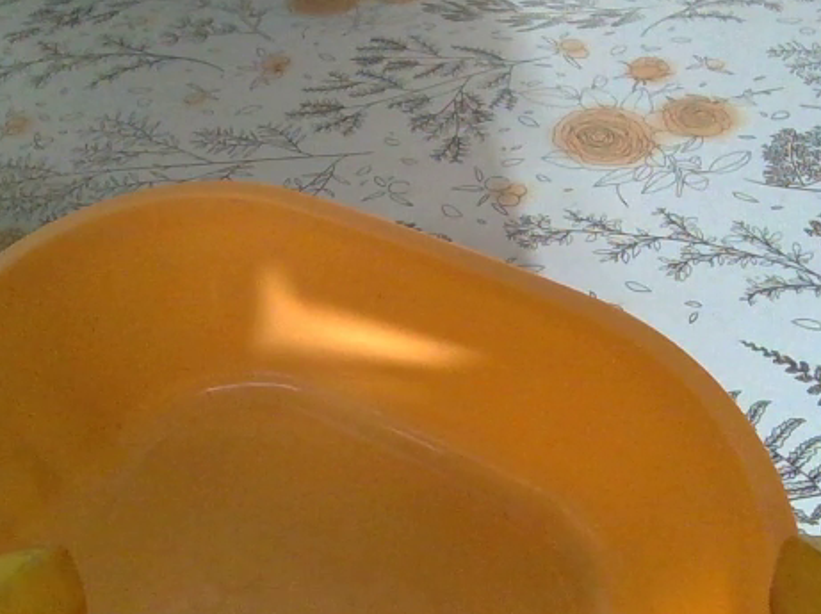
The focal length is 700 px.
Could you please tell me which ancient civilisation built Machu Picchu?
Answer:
The Inca
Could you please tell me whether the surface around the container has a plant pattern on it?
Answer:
Yes, the surface is decorated with leafy sprigs and flowers.
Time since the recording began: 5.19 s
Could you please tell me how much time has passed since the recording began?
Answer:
5.19 s
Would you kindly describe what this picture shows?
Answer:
A close view of a smooth, shiny orange plastic tub resting on a white surface printed with grey sprigs and orange flowers, with yellowish gripper tips at the lower corners.
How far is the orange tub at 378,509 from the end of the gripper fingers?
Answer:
The orange tub at 378,509 is 8.3 cm away.
